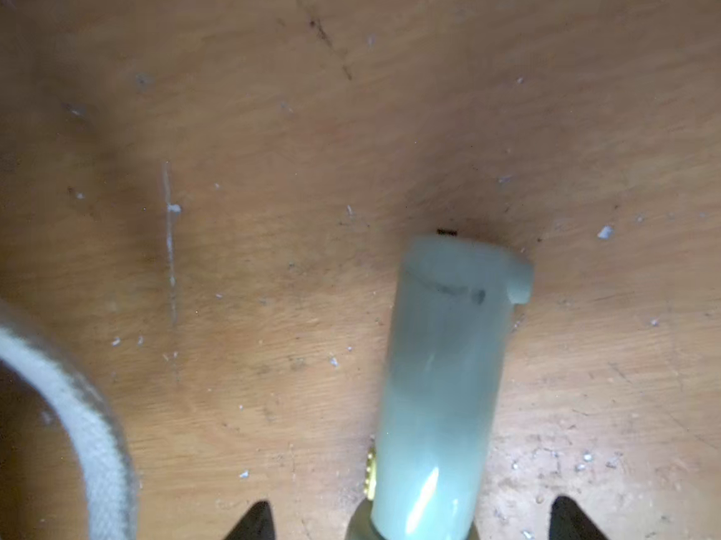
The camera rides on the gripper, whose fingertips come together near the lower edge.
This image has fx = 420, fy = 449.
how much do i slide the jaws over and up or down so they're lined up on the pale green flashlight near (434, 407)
0.6 cm right, 0.7 cm up
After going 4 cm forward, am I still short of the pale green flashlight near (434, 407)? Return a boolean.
false
